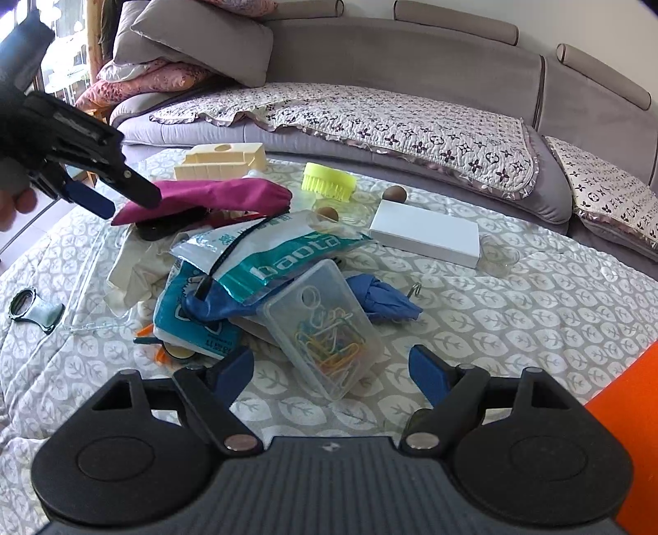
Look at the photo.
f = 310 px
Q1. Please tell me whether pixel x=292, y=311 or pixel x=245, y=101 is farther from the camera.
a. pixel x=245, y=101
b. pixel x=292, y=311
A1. a

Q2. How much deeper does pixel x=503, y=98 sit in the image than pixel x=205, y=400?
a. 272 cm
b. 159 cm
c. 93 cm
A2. c

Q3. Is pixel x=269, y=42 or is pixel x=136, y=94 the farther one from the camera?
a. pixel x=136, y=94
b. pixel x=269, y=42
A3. b

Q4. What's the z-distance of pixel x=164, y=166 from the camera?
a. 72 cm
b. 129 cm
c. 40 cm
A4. c

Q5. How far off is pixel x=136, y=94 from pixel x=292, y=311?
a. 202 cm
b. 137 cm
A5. b

